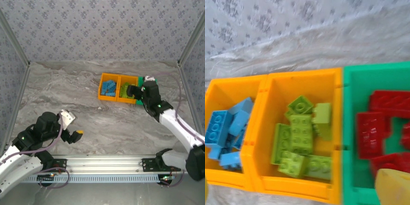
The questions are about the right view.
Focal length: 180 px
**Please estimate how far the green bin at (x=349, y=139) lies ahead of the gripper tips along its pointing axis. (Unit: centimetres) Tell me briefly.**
About 10.5 centimetres along the axis.

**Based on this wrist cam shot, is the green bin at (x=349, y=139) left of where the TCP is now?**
No

